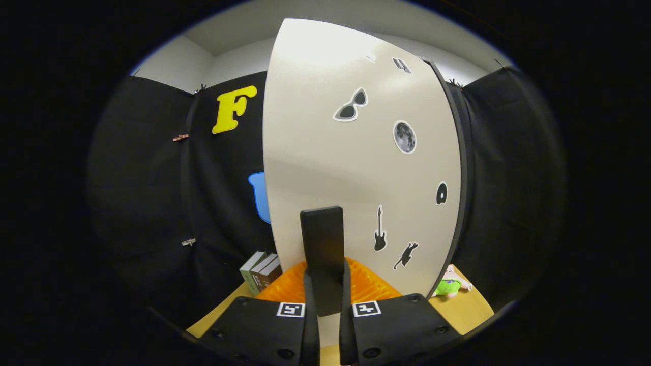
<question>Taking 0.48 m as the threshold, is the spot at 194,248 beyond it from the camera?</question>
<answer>Yep</answer>
